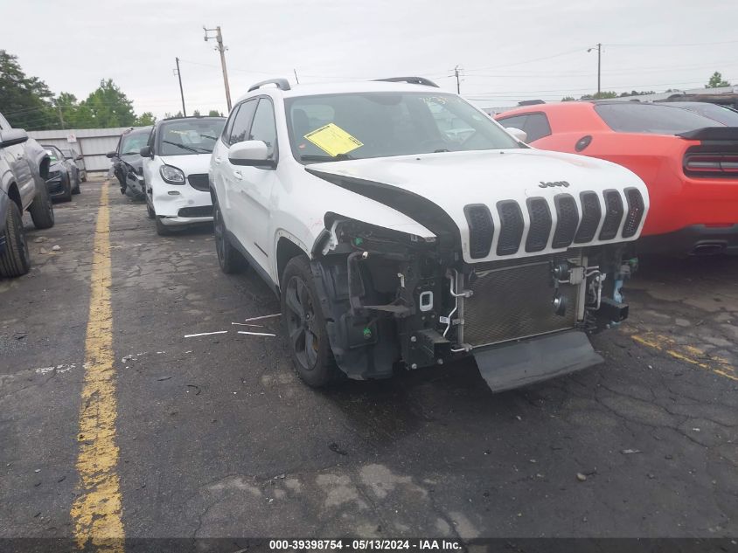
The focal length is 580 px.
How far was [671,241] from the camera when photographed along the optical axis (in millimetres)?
4580

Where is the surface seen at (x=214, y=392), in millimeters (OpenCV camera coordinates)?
(-963, 725, 3591)

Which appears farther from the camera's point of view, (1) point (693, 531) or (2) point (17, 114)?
(2) point (17, 114)

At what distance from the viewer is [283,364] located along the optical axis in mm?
3957

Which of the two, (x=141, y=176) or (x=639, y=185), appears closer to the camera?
(x=639, y=185)

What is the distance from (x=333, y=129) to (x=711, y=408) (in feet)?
9.32

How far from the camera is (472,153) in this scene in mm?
3720

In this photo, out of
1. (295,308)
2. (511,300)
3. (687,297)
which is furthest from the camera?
(687,297)

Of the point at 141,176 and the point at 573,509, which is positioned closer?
the point at 573,509

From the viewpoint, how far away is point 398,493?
8.46 feet

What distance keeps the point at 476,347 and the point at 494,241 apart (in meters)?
0.61

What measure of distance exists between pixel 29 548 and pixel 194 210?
6.62 meters

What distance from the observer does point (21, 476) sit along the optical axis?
9.14 ft

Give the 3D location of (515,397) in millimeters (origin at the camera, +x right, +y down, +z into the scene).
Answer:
(861, 709, 3382)

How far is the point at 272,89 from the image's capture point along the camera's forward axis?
4.52 meters

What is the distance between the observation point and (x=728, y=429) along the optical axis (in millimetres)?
2958

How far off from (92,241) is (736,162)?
8.31 meters

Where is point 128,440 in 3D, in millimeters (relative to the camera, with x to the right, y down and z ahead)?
(-1289, 880, 3081)

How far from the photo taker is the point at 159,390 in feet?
11.9

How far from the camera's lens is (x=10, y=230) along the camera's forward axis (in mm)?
6175

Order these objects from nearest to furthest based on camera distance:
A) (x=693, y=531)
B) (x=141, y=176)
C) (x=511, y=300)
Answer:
1. (x=693, y=531)
2. (x=511, y=300)
3. (x=141, y=176)

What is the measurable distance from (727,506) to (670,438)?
0.52 meters

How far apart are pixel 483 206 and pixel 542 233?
0.34m
